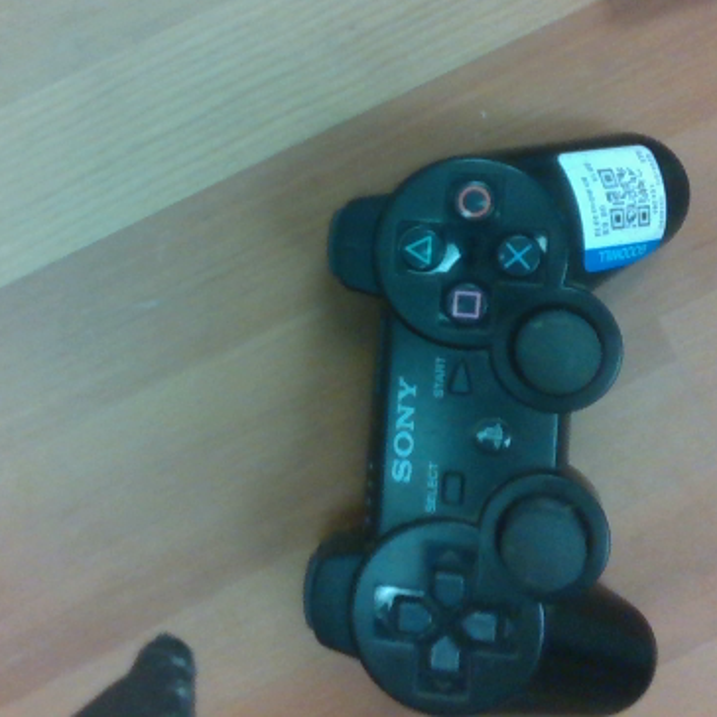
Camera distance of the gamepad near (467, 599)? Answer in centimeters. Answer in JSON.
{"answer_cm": 27.1}
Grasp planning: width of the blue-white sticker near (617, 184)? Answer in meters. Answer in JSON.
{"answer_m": 0.021}
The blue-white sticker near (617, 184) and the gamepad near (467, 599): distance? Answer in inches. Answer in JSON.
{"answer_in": 4.0}
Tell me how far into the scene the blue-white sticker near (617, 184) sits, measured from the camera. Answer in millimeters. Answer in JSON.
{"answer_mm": 278}
